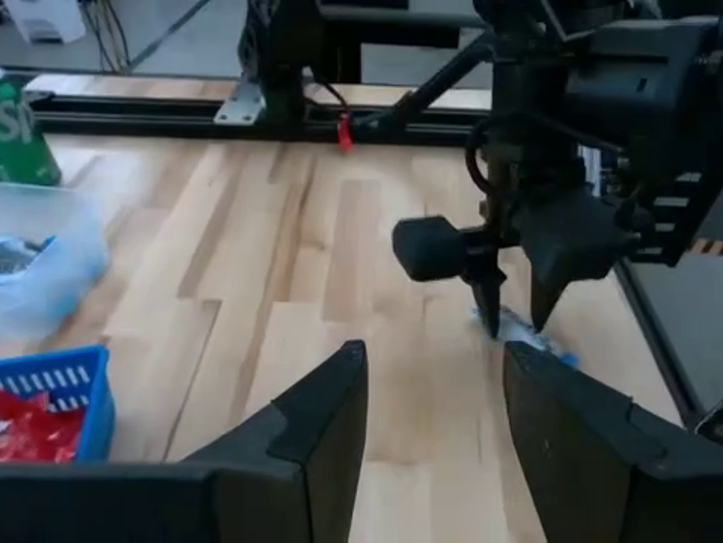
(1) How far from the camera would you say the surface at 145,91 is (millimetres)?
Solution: 716 millimetres
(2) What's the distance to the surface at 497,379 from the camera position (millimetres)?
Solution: 368 millimetres
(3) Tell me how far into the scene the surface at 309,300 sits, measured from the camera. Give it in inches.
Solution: 17.0 inches
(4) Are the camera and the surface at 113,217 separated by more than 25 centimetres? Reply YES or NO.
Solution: YES
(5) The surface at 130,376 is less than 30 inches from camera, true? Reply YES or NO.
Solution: YES
